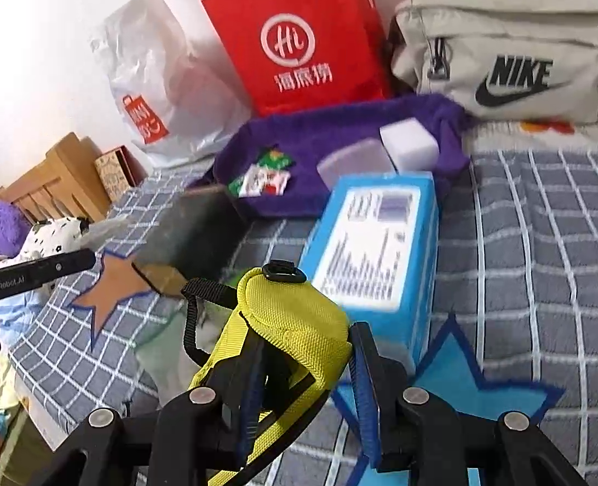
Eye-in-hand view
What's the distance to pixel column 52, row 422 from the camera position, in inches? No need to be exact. 11 inches
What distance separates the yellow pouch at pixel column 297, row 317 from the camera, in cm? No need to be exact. 11 centimeters
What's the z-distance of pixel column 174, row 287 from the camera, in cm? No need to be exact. 34 centimeters
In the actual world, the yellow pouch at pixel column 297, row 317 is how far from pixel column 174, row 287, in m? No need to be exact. 0.27 meters
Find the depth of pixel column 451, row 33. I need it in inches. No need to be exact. 13 inches
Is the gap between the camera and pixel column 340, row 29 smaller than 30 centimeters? No
